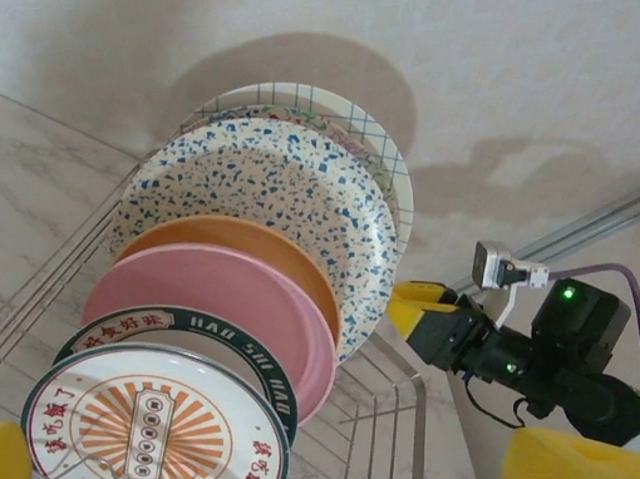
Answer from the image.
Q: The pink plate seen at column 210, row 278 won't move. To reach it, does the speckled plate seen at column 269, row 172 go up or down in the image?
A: down
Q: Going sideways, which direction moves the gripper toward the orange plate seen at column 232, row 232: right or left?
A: left
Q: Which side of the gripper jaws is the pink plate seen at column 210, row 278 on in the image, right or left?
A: left
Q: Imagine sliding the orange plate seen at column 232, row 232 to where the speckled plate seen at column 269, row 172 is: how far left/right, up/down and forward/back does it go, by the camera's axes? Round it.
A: right: 3 centimetres / up: 6 centimetres / forward: 6 centimetres
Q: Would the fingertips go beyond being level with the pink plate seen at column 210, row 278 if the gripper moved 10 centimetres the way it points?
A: no
